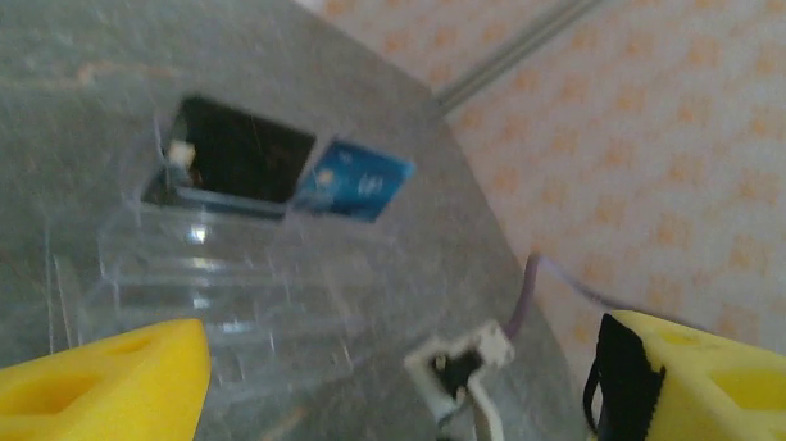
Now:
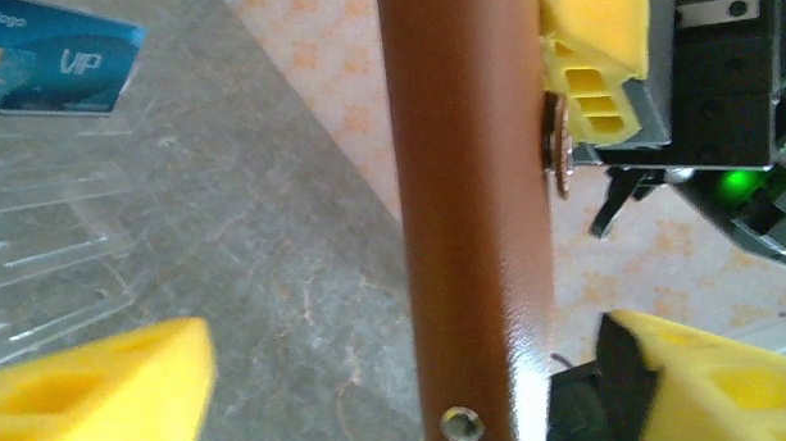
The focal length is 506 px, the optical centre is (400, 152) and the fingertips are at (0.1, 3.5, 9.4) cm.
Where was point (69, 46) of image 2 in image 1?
[367, 173]
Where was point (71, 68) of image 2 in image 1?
[364, 189]
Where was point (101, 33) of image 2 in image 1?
[389, 169]
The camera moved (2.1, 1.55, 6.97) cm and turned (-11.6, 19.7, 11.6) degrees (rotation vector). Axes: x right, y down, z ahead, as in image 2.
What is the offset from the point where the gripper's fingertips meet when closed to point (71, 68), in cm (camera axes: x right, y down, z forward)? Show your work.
Match in image 1: (364, 189)
Lens distortion: small
Corrected for the turn = (364, 189) rotated by (11.6, -19.7, -11.6) degrees = (176, 111)
Parallax in x = 176 - 71 = 105 px
Pixels from centre = 176 - 400 = -224 px
Depth = (focal length × move right - pixels from centre × move ahead) / parallax = (506 × 2.1 - (-224) × 6.97) / 105 = (1062.6 - (-1561.28)) / 105 = 2623.88 / 105 = 25.0 cm
Right of the camera ≈ -16.5 cm
Down from the camera ≈ -4.2 cm
From the fingertips = (right, down, depth) - fingertips = (-16.5, -4.2, 25.0) - (0.1, 3.5, 9.4) = (-16.6, -7.7, 15.6) cm
If I closed now, would that point be between the fingertips? no
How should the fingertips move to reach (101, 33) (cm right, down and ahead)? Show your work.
Match in image 1: (389, 169)
Lens distortion: small
Corrected for the turn = (389, 169) rotated by (11.6, -19.7, -11.6) degrees = (199, 84)
Parallax in x = 199 - 101 = 98 px
Pixels from centre = 199 - 400 = -201 px
Depth = (focal length × move right - pixels from centre × move ahead) / parallax = (506 × 2.1 - (-201) × 6.97) / 98 = (1062.6 - (-1400.97)) / 98 = 2463.57 / 98 = 25.1 cm
Right of the camera ≈ -15.0 cm
Down from the camera ≈ -6.0 cm
From the fingertips = (right, down, depth) - fingertips = (-15.0, -6.0, 25.1) - (0.1, 3.5, 9.4) = (-15.1, -9.5, 15.7) cm
If I closed now, would that point be between the fingertips? no
